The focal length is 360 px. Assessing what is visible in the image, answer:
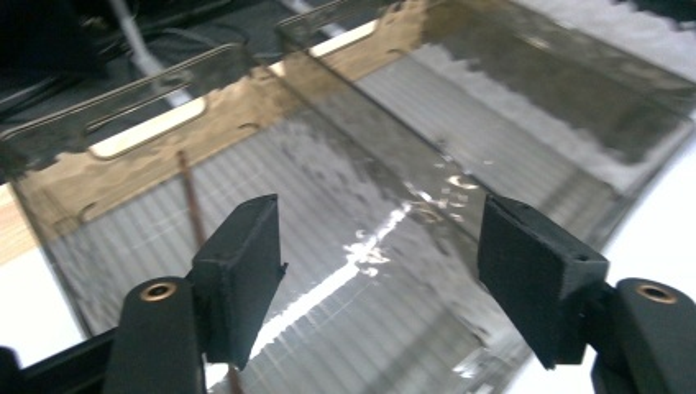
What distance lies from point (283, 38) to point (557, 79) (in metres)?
0.23

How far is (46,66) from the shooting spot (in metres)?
1.17

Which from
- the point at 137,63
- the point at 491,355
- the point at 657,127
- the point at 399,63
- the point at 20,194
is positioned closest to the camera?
the point at 20,194

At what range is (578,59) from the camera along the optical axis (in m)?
0.29

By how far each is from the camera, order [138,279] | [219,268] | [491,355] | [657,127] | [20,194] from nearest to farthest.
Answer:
[219,268]
[20,194]
[491,355]
[138,279]
[657,127]

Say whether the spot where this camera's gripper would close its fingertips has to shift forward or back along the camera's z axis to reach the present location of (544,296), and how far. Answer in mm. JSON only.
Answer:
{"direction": "back", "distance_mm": 41}

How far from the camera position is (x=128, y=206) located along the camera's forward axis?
0.844ft

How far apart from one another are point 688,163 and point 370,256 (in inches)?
12.07

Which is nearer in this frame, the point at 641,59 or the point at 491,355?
the point at 491,355

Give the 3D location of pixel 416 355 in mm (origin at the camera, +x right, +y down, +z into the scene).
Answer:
(40, 93, 209)

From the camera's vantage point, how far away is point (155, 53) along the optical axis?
1.47 metres

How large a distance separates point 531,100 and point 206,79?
0.28 m

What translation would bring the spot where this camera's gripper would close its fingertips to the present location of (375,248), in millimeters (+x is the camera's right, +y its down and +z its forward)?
(9, 28, 133)

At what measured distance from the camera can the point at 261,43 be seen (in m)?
1.55

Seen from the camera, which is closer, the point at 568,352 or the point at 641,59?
the point at 568,352

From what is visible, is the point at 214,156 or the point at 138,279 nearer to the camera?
the point at 138,279

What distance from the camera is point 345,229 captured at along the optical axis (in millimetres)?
254

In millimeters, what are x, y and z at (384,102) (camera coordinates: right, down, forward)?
(35, -90, 339)

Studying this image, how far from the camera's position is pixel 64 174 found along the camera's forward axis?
229mm

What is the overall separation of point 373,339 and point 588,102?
25.8 cm

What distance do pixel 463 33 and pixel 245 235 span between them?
33.4 cm

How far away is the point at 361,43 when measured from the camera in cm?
34.5

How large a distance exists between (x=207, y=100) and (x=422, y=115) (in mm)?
185

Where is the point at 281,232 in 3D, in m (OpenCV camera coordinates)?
(-0.047, 0.025, 0.251)

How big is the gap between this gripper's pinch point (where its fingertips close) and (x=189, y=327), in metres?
0.07

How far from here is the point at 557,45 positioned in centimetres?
29.8

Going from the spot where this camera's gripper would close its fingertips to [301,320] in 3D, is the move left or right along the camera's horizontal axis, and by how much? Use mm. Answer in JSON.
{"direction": "left", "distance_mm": 38}
